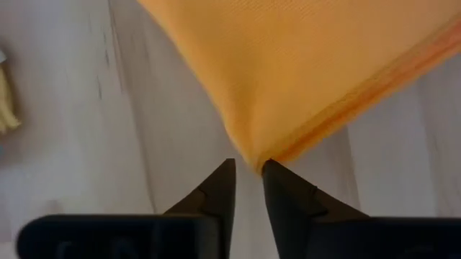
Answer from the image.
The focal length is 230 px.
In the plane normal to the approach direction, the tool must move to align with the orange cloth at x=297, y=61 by 3 cm right and 5 cm up.
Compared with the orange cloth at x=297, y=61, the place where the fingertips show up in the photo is lower.
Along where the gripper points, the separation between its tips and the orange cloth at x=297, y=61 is 5 cm.
